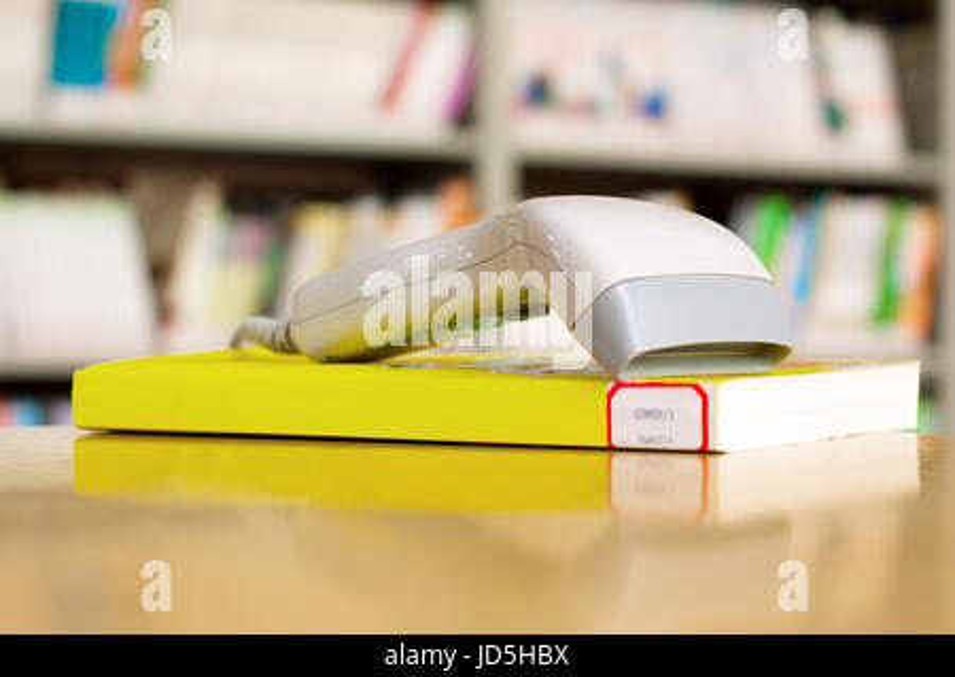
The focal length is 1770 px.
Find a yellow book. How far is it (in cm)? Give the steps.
Pixel: (493, 400)
Endpoints: (73, 393), (913, 406)
Size in pixels = sqrt((913 - 73)^2 + (406 - 393)^2) = 840 px
Real size ≈ 28.4 cm
Depth = focal length * real size / size in pixels = 1770 * 28.4 / 840 = 59.8 cm
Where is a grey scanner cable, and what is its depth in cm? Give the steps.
Pixel: (266, 334)
Endpoints: (236, 330), (291, 338)
Size in pixels = sqrt((291 - 236)^2 + (338 - 330)^2) = 56 px
Real size ≈ 2.3 cm
Depth = focal length * real size / size in pixels = 1770 * 2.3 / 56 = 72.7 cm
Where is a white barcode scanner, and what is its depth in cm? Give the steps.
Pixel: (569, 238)
Endpoints: (238, 327), (773, 289)
Size in pixels = sqrt((773 - 238)^2 + (327 - 289)^2) = 536 px
Real size ≈ 18.1 cm
Depth = focal length * real size / size in pixels = 1770 * 18.1 / 536 = 59.8 cm
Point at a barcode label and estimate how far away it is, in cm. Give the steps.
Pixel: (656, 417)
Endpoints: (608, 412), (707, 419)
Size in pixels = sqrt((707 - 608)^2 + (419 - 412)^2) = 99 px
Real size ≈ 3.1 cm
Depth = focal length * real size / size in pixels = 1770 * 3.1 / 99 = 55.4 cm
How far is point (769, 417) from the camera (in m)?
0.572
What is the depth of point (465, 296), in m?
0.613
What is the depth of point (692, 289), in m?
0.587
